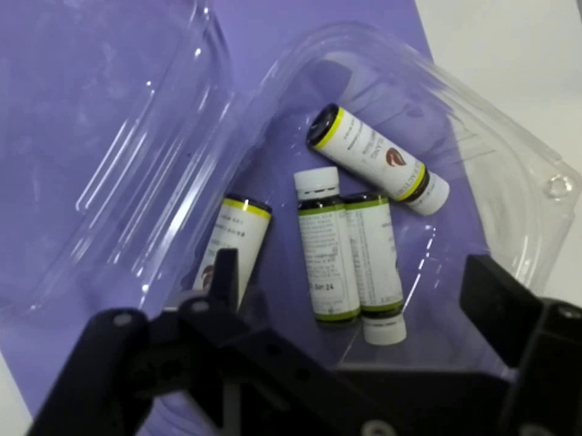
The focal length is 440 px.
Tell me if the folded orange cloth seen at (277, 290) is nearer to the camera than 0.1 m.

No folded orange cloth in view, so I can't say.

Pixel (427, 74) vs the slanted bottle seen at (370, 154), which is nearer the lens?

The slanted bottle seen at (370, 154).

